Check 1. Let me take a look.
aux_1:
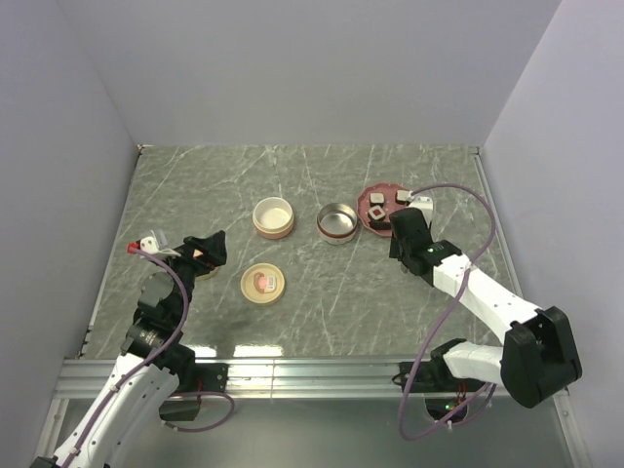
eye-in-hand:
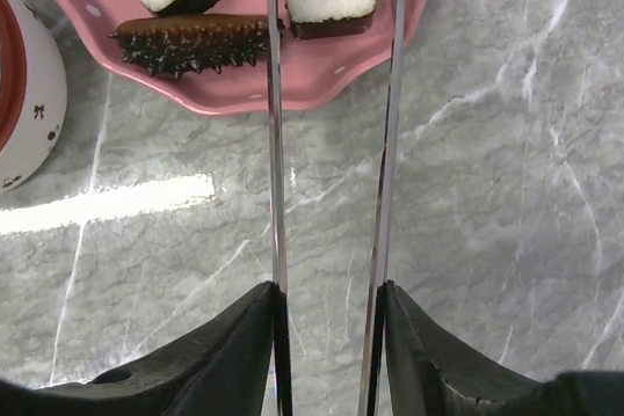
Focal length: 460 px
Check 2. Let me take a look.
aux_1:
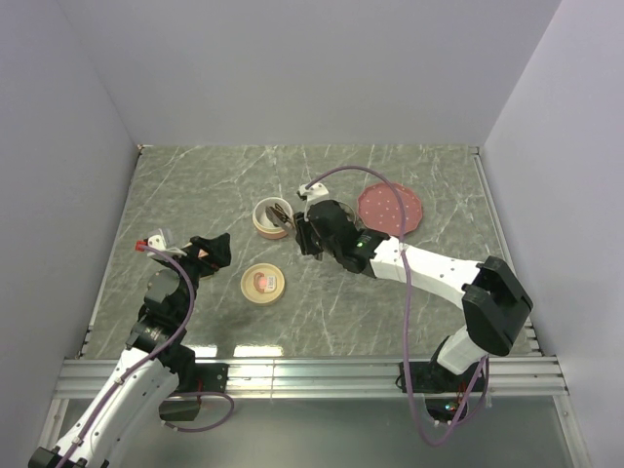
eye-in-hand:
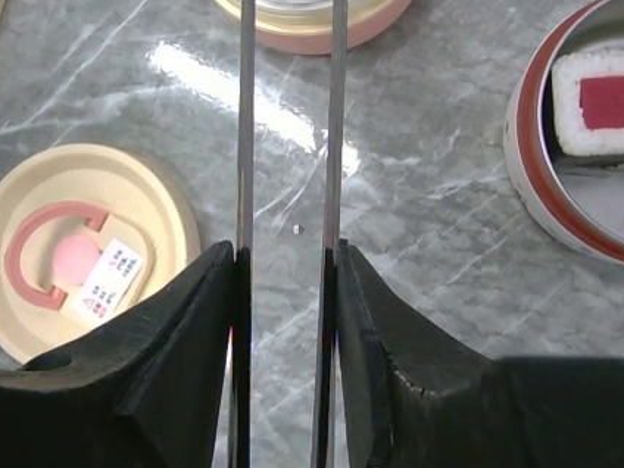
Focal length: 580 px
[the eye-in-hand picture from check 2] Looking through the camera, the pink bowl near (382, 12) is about 25.5 cm away.
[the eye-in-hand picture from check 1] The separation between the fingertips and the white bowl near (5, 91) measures 15.6 cm.
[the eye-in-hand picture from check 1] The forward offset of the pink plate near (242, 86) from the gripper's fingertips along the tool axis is 12.1 cm.
